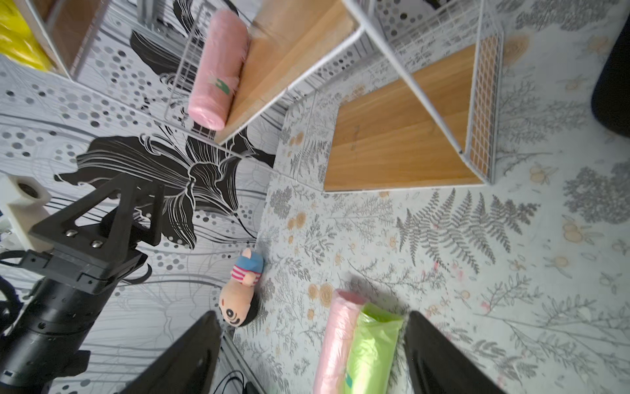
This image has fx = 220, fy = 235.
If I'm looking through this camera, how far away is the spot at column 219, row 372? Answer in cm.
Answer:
Roughly 66.6 cm from the viewpoint.
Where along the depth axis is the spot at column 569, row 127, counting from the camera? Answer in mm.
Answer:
I'd say 220 mm.
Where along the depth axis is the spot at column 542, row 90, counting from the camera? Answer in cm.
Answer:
Close to 24.4 cm.
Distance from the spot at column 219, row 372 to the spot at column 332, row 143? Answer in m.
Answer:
They're about 0.709 m apart.
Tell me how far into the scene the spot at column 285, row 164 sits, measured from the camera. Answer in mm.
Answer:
It's roughly 666 mm from the lens.
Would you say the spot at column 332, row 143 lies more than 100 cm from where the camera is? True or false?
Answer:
false
